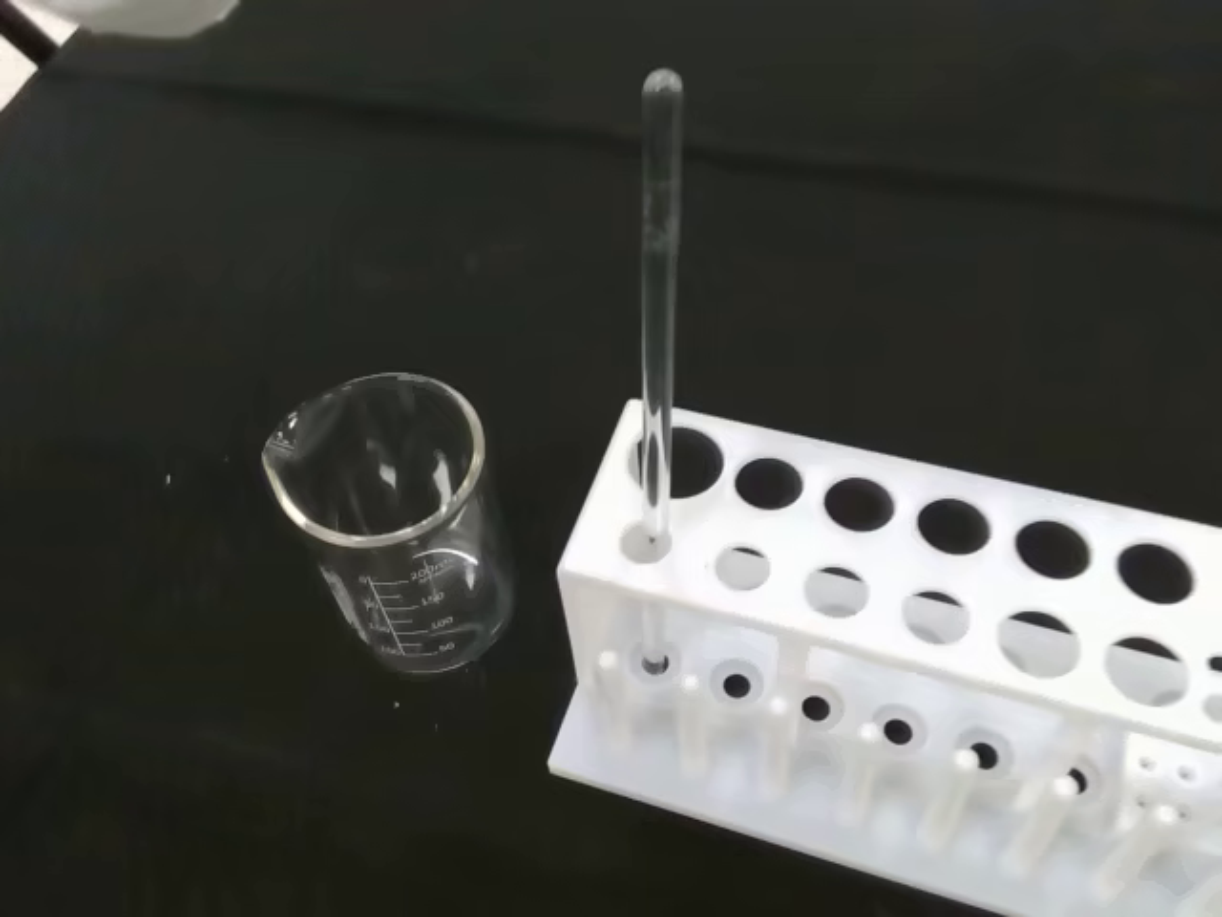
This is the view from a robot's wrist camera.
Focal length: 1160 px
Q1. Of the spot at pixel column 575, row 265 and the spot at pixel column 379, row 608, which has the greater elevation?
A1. spot at pixel column 379, row 608

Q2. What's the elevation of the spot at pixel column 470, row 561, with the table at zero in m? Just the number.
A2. 0.059

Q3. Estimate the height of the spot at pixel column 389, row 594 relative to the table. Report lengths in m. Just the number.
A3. 0.061

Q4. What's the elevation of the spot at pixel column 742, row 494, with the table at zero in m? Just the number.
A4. 0.078

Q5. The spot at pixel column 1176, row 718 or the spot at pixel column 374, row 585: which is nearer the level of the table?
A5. spot at pixel column 374, row 585

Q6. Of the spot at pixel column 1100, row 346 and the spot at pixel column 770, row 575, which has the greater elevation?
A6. spot at pixel column 770, row 575

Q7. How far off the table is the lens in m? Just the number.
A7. 0.388

